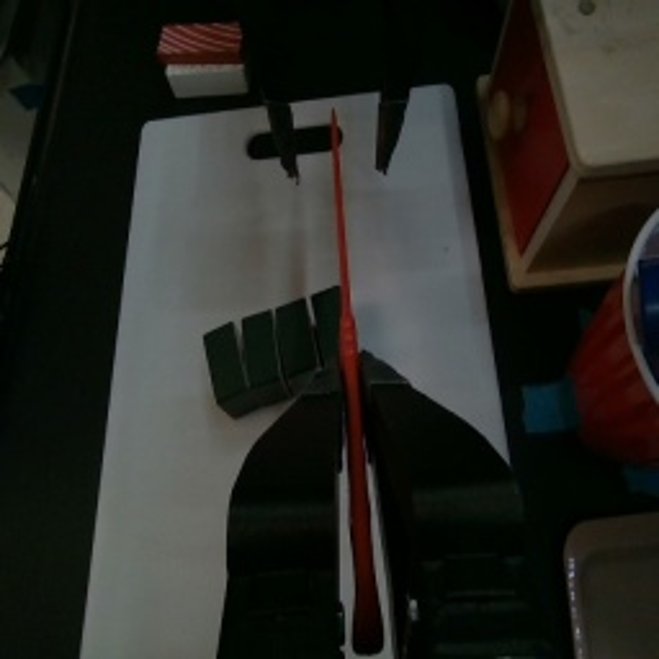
Query: What is the depth value of the sushi roll located at (271,364)?
Result: Depth: 27.2 centimetres.
Query: Does the white board located at (155,261) sit beyond the 20 centimetres mark from the camera? Return a boolean.
Result: true
Query: Between the spot at (359,266) and the spot at (559,225), which is nearer the lens?
Result: The closer one is the spot at (559,225).
Query: For this image, determine the depth of the spot at (374,281).
Result: I'd say 31.3 centimetres.
Query: Which sits in front relative to the camera, the spot at (91,222) or the spot at (570,276)?
Result: That's the spot at (570,276).
Query: I want to know how far the spot at (119,204) is from the camera.
Result: Around 35.6 centimetres.
